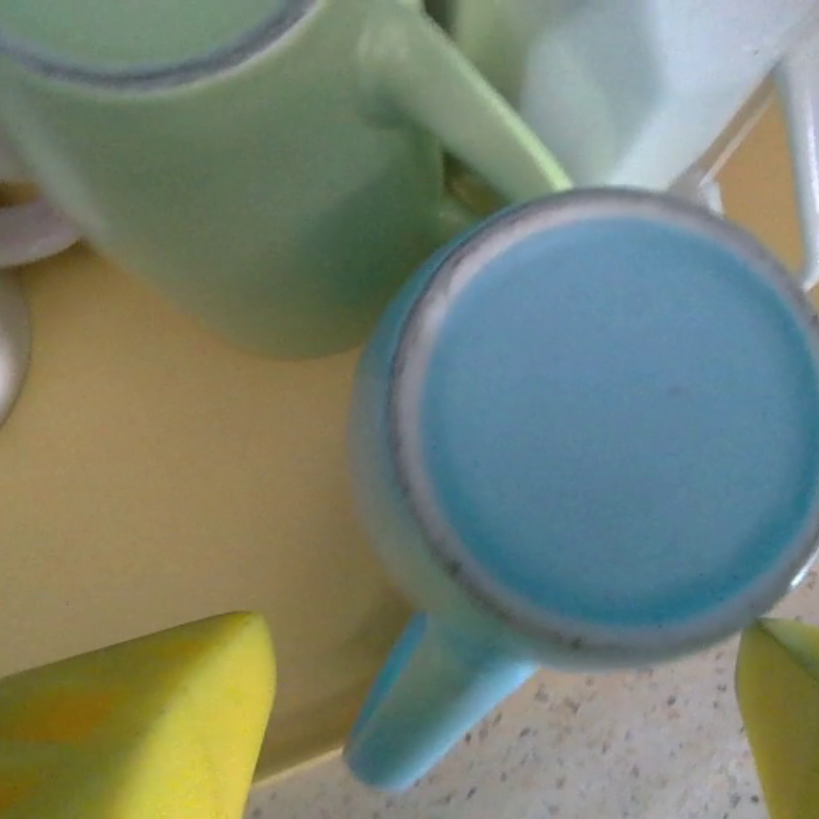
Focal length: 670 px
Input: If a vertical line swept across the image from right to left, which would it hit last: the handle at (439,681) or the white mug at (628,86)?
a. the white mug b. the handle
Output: b
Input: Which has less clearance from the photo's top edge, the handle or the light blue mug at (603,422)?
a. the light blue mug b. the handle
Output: a
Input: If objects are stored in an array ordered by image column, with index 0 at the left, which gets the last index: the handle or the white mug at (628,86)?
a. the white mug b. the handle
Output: a
